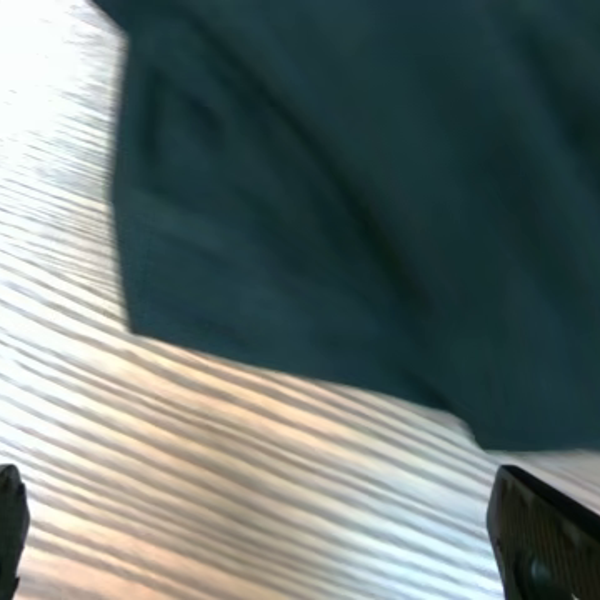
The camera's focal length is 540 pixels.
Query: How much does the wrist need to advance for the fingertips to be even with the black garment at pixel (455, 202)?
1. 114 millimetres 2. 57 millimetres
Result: 1.
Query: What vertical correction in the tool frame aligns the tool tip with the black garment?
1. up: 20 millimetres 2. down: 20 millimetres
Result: 1.
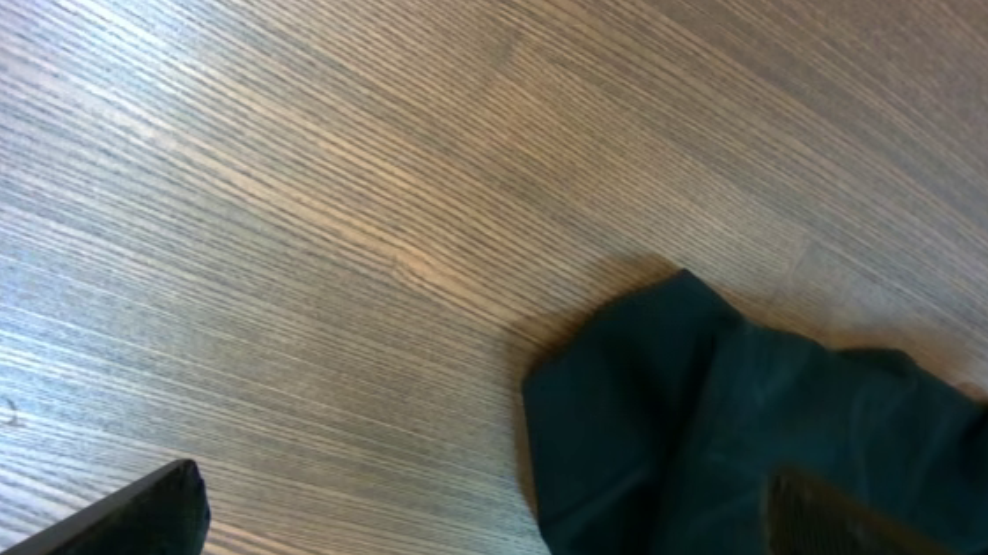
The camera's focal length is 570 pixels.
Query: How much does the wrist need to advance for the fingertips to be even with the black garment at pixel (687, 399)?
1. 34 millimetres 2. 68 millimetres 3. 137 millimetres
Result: 3.
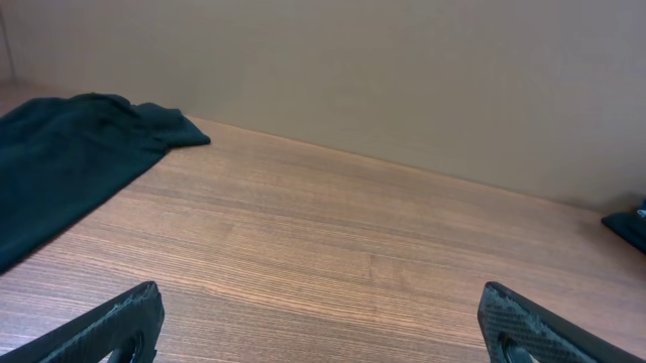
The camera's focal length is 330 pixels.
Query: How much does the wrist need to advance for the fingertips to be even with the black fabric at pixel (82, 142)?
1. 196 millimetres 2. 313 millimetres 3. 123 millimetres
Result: 2.
